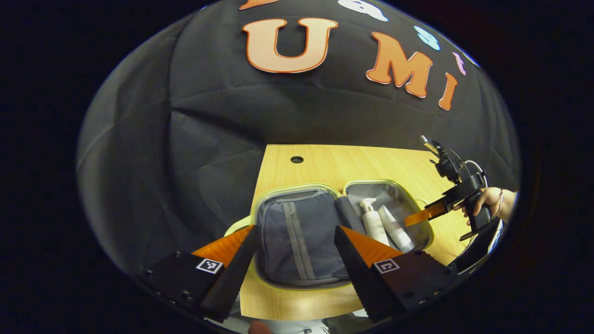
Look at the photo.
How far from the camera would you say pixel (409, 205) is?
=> 36.5 centimetres.
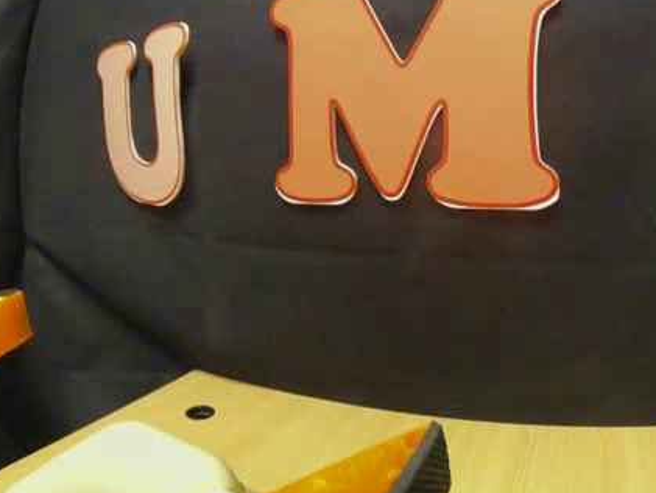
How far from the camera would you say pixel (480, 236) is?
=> 53.7 centimetres.
